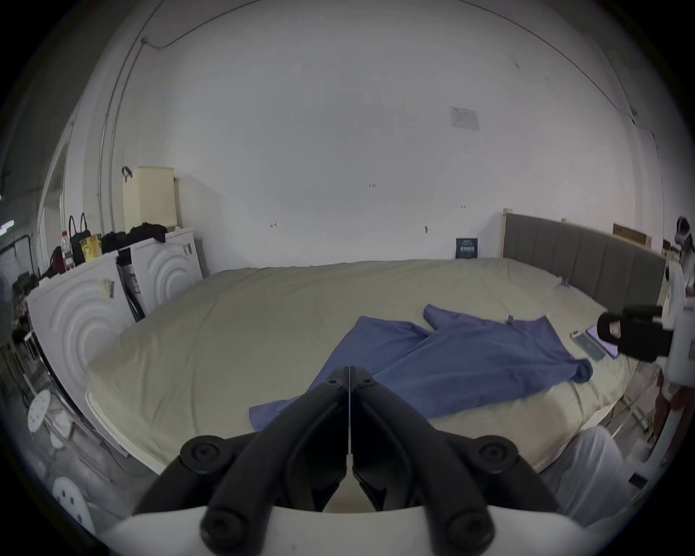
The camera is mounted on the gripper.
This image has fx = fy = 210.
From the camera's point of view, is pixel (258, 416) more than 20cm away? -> yes
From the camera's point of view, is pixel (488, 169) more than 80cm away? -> yes
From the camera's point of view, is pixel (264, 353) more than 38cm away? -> yes
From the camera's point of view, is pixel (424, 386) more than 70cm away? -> no
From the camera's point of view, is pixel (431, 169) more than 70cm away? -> yes
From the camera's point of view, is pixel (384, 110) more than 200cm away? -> no
